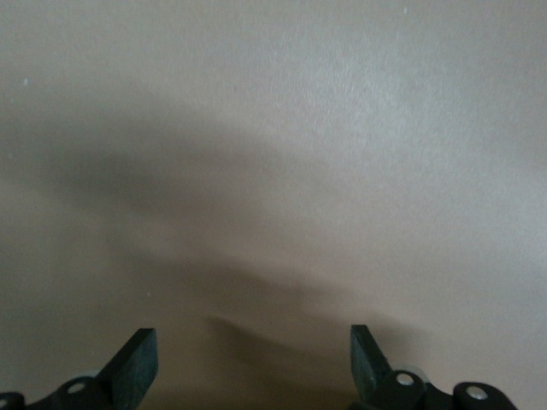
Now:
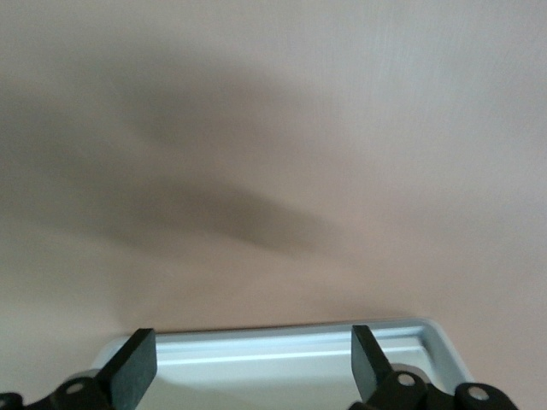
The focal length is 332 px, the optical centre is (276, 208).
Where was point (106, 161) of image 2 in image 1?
[16, 203]
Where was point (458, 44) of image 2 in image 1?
[482, 75]
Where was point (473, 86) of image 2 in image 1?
[500, 125]
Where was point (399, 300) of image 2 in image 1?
hidden
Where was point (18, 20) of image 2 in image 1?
out of view
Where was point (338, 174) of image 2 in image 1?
[336, 229]
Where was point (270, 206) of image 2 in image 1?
[245, 270]
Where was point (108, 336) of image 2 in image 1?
out of view
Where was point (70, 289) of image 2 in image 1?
out of view
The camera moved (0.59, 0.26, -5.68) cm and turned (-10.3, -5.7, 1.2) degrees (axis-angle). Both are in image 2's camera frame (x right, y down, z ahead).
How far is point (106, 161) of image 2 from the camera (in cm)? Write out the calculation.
Match in image 1: (16, 203)
Lens distortion: small
Without the rotation = (16, 203) rotated by (10.3, 5.7, -1.2) degrees = (61, 150)
Parallax in x = 61 - 106 = -45 px
Pixels from centre = 61 - 276 = -215 px
Depth = (focal length · move right - pixels from centre · move ahead) / parallax = (332 · 0.59 - (-215) · (-5.68)) / (-45) = (195.88 - 1221.2) / (-45) = -1025.32 / (-45) = 22.8 cm
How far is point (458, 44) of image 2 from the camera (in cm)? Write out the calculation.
Match in image 1: (482, 75)
Lens distortion: small
Without the rotation = (482, 75) rotated by (10.3, 5.7, -1.2) degrees = (552, -20)
Parallax in x = 552 - 458 = 94 px
Pixels from centre = 552 - 276 = 276 px
Depth = (focal length · move right - pixels from centre · move ahead) / parallax = (332 · 0.59 - 276 · (-5.68)) / 94 = (195.88 - (-1567.68)) / 94 = 1763.56 / 94 = 18.8 cm
